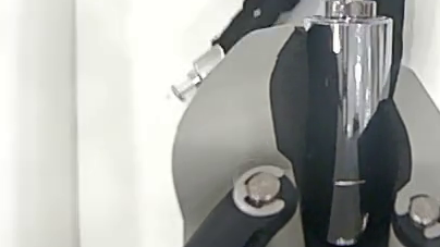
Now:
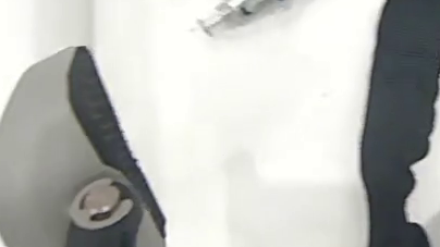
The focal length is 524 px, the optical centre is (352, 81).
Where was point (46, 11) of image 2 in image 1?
[28, 90]
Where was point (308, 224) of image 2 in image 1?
out of view
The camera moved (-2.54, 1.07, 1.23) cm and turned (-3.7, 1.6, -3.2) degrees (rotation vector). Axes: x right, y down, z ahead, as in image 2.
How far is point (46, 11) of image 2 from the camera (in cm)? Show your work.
Match in image 1: (28, 90)
Lens distortion: too large to triangulate
Depth by eye ~ 24.3 cm
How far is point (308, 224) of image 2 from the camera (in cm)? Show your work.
Match in image 1: out of view, so can't triangulate
Depth by eye ~ 23.9 cm
